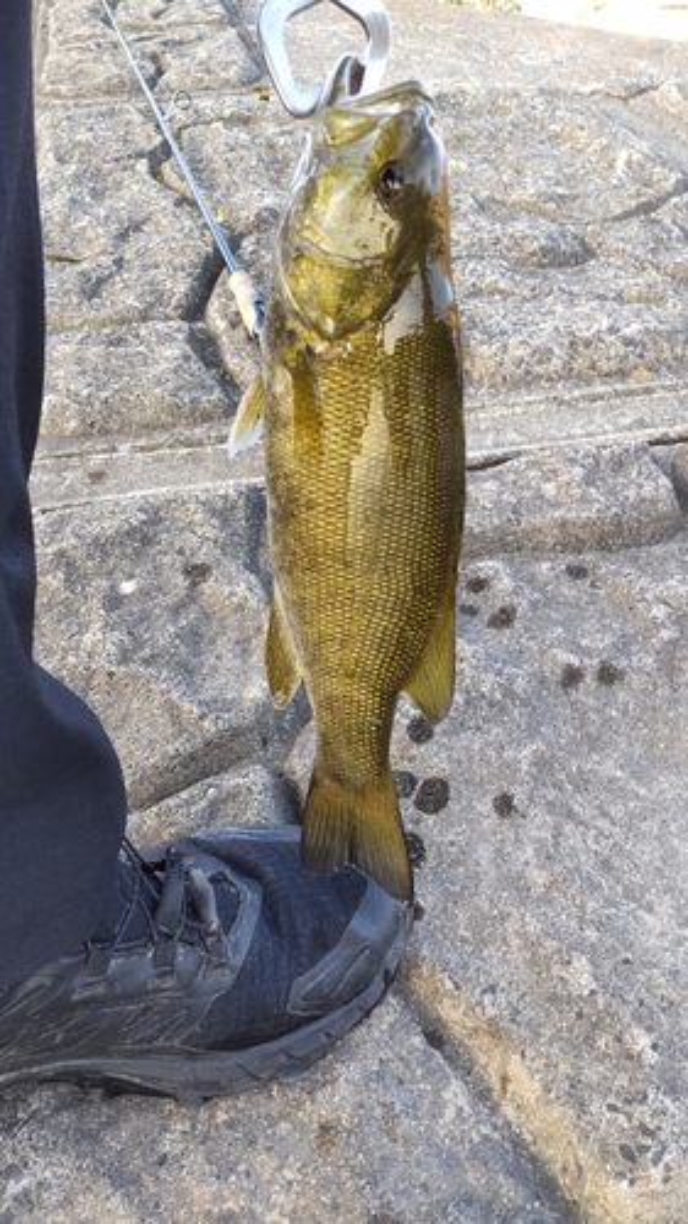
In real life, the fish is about 320 mm long.
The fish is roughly 96 mm across.
